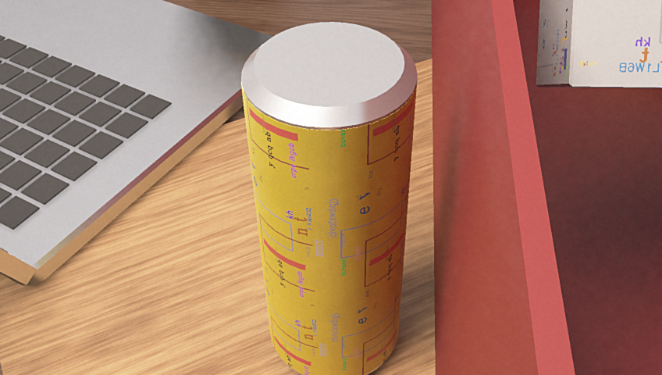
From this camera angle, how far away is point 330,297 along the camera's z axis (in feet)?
0.854

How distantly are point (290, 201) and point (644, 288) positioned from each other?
0.591 feet

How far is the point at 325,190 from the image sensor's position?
0.226 m

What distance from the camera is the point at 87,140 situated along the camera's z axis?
395 mm

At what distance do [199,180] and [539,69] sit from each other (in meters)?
0.192

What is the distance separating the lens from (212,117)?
410 millimetres

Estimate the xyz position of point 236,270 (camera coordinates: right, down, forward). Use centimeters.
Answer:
(-4.3, 3.8, 34.4)

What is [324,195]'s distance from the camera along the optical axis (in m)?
0.228

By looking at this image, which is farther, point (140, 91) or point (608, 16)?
point (140, 91)

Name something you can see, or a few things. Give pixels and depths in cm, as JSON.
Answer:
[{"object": "can", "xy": [331, 191], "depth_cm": 22.6}]

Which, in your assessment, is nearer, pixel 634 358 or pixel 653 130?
pixel 634 358

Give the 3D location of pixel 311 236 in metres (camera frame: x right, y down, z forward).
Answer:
(-0.006, 0.015, 0.241)

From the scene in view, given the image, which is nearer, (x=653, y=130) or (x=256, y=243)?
(x=256, y=243)

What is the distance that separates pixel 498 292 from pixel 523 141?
2.9cm

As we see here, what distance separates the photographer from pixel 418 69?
0.458 m

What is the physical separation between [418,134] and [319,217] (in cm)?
18.9

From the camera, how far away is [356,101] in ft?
0.695

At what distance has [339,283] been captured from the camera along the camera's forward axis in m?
0.256
